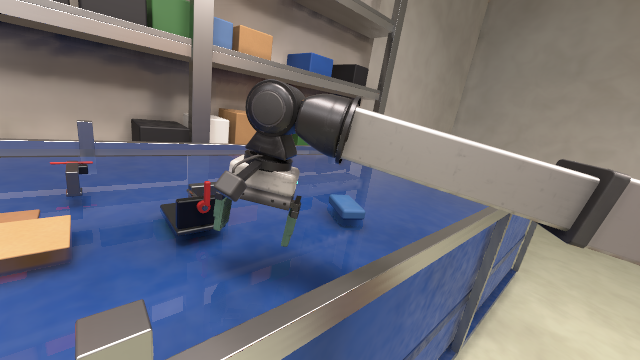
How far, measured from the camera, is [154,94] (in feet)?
5.181

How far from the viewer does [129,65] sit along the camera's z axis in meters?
1.462

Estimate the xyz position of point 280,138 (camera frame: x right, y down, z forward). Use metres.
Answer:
(-0.052, -0.055, 0.340)

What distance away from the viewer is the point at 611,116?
3.641 m

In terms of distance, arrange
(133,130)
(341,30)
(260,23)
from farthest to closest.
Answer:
1. (341,30)
2. (260,23)
3. (133,130)

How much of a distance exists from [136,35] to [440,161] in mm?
1498

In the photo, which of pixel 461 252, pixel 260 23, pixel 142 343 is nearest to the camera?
pixel 142 343

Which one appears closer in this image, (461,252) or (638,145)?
(461,252)

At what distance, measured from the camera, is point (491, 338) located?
1.410 metres

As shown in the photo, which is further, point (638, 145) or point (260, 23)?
point (638, 145)

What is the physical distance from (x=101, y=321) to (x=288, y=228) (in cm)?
23.1

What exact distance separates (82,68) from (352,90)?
5.835 ft

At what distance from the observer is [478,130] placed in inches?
192.06

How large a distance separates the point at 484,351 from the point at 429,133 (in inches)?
61.49

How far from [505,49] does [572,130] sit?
173.2 cm

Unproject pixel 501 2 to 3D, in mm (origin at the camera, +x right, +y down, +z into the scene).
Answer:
(3162, -3092, 4476)

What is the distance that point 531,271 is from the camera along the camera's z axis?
2200 millimetres

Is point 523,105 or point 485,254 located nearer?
point 485,254

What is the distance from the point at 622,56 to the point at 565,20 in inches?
36.43

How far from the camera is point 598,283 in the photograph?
2174 millimetres

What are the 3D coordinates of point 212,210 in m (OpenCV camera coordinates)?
(-0.208, 0.059, 0.498)

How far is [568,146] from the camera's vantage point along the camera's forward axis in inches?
156.96

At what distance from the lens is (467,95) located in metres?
4.974
